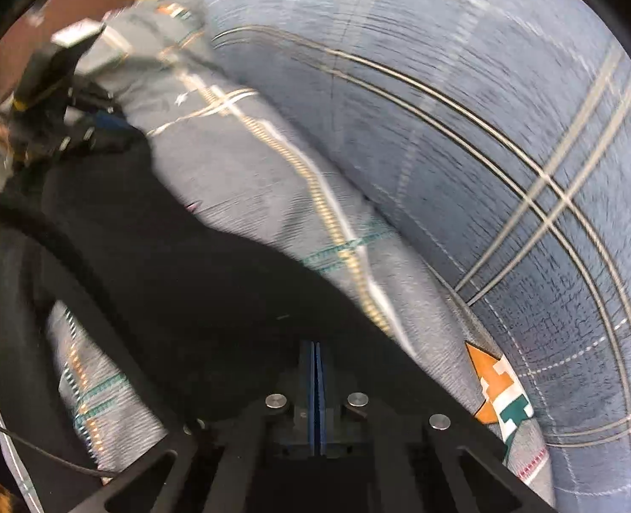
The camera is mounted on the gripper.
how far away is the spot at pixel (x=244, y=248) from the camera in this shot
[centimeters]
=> It's about 14.8 centimeters away.
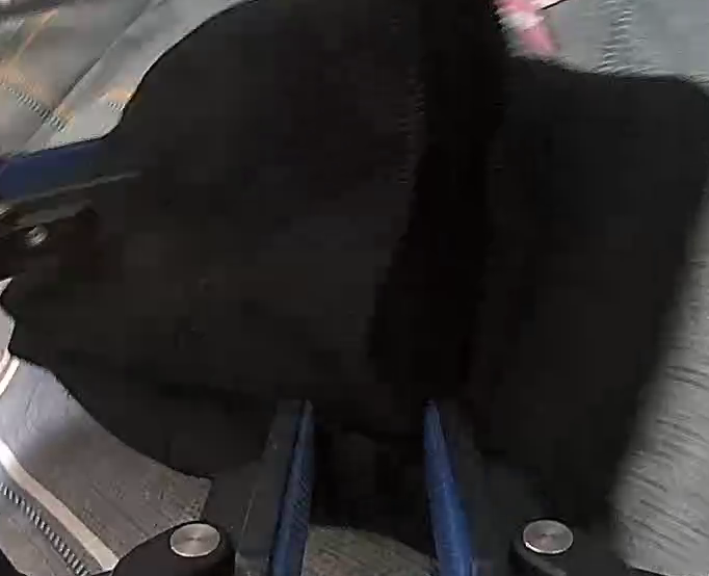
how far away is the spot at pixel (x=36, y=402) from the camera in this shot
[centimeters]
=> It's about 24.5 centimeters away.
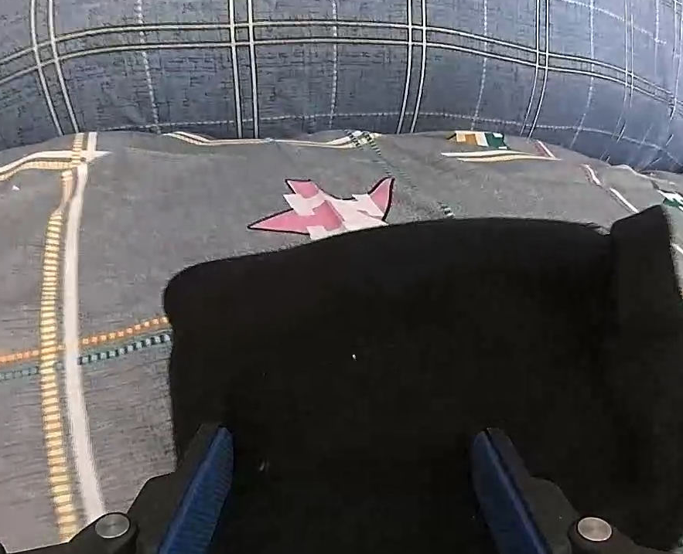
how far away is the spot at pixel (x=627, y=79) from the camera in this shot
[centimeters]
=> It's about 51.2 centimeters away.
